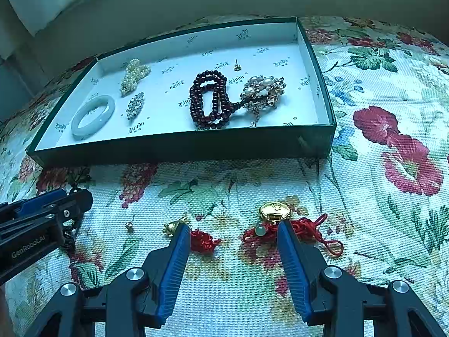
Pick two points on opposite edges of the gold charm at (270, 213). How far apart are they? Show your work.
Physical size: about 1.9 cm
Edge pixels: (261, 217), (288, 206)
Apparent size = sqrt((288 - 261)^2 + (217 - 206)^2) = 29 px
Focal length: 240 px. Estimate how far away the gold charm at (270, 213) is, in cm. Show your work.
Distance from the camera = focal length * physical size / apparent size = 240 * 1.9 / 29 = 15.7 cm
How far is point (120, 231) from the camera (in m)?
0.17
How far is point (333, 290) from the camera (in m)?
0.06
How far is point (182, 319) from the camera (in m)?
0.12
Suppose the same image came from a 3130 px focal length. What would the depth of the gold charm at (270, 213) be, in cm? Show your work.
Distance from the camera = focal length * physical size / apparent size = 3130 * 1.9 / 29 = 205.1 cm
